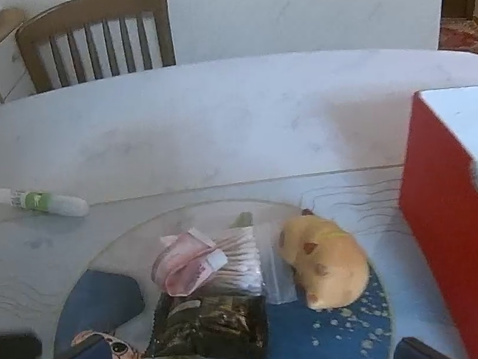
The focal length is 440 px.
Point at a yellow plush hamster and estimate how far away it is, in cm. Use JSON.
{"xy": [325, 269], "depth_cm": 24.9}
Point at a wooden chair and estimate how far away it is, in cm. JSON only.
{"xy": [97, 33], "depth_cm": 105.6}
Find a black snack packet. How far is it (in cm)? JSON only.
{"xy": [214, 325], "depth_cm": 24.8}
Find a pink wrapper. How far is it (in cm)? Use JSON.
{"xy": [184, 269], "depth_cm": 26.8}
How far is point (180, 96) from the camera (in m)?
0.514
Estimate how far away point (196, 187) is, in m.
0.384
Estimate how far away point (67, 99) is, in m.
0.561
